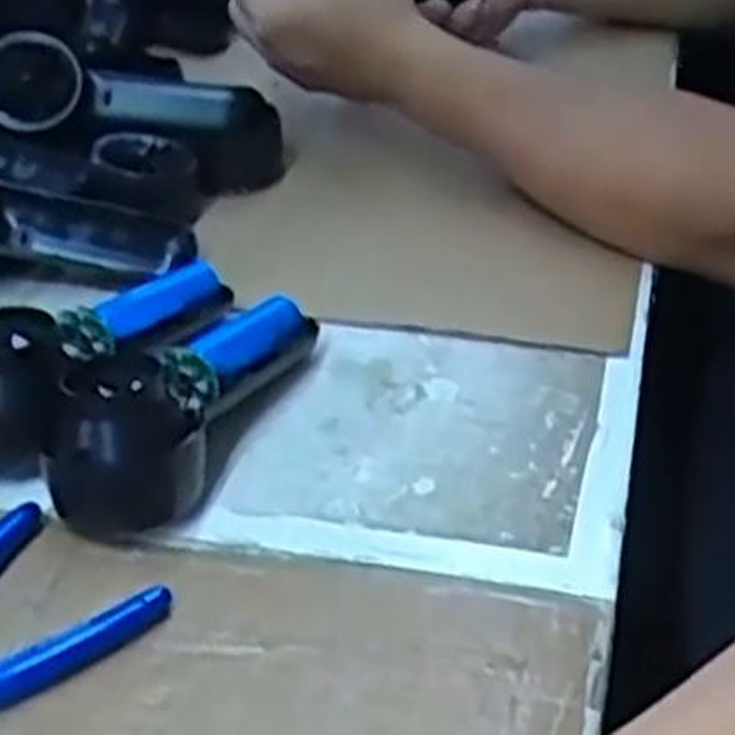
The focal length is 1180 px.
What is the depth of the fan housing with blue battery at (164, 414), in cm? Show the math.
Endpoints: (47, 442), (314, 346)
Real size ≈ 11.8 cm
Apparent size = √((314 - 47)² + (442 - 346)²) = 284 px
Depth = focal length × real size / apparent size = 1180 × 11.8 / 284 = 49.0 cm
